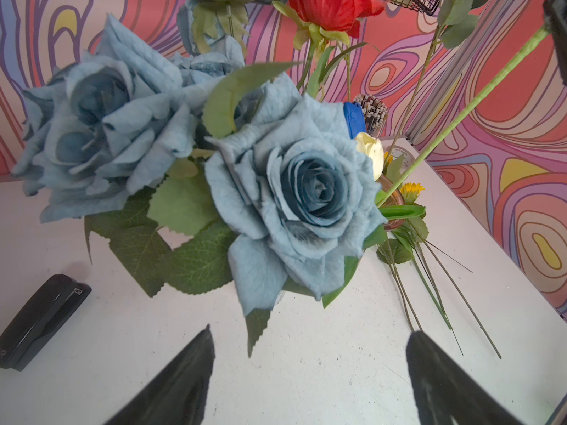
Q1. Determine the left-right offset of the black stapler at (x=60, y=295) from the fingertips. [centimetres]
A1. left 32.2

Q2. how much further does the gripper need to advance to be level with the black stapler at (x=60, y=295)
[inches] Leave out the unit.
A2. 6.5

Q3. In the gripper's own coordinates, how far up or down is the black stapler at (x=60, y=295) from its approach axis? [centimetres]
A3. down 14.5

